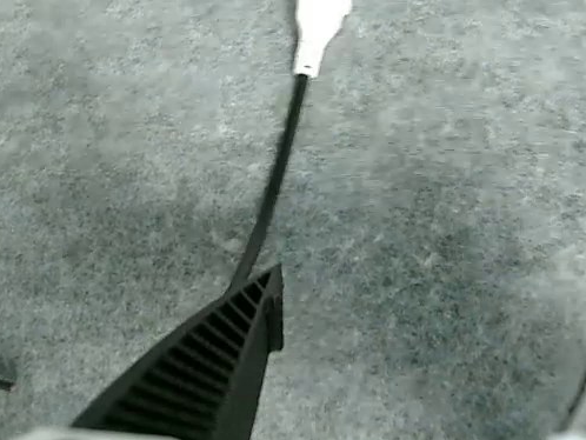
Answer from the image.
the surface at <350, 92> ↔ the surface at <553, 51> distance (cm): 9
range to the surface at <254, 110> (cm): 24
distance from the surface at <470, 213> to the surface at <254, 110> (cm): 10
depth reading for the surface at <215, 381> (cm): 10
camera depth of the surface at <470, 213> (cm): 21
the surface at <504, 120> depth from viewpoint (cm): 22
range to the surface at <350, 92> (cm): 23
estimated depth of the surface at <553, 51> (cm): 22
